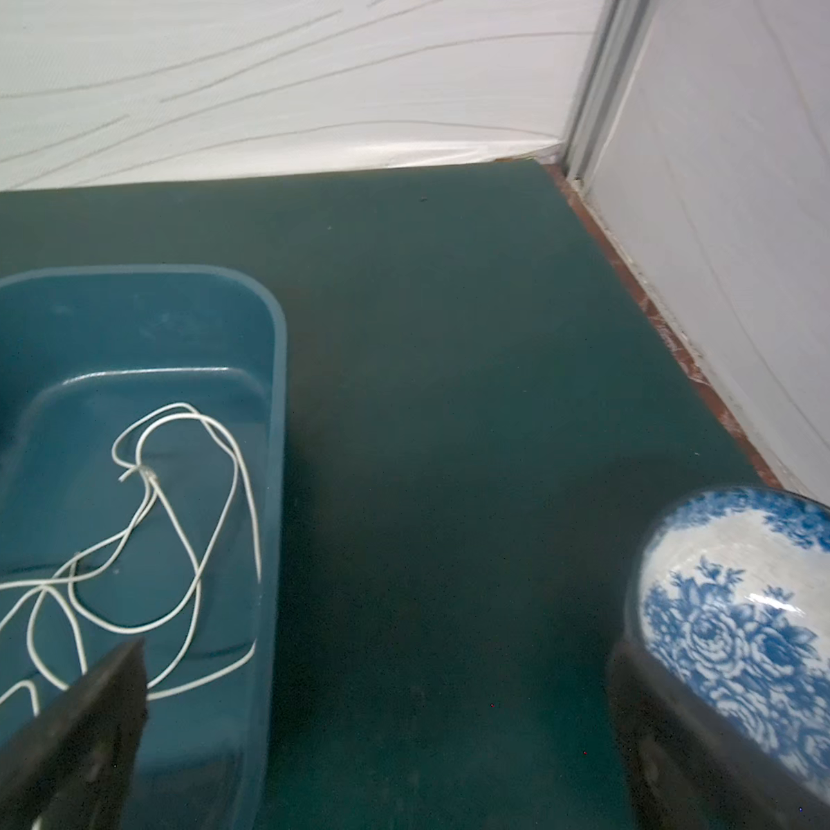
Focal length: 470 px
Does the patterned bowl at (812, 647) appear on the right-hand side relative to the gripper?
Answer:
Yes.
What is the distance between the camera and the patterned bowl at (812, 647)?
Answer:
Roughly 18.8 cm.
